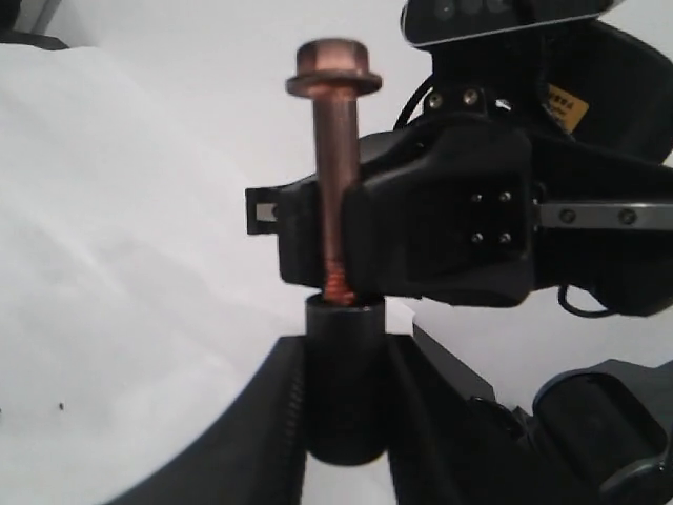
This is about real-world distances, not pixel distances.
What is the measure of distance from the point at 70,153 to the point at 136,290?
0.571 ft

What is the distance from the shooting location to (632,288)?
13.4 cm

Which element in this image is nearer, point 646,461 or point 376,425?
point 376,425

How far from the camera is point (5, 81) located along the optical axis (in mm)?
502

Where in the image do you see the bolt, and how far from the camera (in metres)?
[334, 179], 0.106 metres

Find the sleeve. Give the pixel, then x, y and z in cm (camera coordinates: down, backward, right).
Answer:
(342,422), at (3.7, -10.2, 0.1)

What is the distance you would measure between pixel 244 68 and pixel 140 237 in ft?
1.02

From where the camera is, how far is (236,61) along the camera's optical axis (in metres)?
0.67

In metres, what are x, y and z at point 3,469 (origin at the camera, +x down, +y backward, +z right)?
(0.107, -0.233, -0.149)

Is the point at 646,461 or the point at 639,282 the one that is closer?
the point at 639,282

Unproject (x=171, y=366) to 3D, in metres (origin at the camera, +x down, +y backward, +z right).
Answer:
(0.093, -0.353, -0.112)

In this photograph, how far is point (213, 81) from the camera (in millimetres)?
679

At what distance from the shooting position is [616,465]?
0.36m

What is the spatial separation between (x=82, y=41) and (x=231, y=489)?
0.76 m

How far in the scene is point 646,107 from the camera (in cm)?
15.7

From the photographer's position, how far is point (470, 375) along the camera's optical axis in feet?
2.28

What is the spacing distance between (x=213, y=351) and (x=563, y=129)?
310mm

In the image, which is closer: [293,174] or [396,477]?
[396,477]

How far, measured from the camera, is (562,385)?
1.439ft
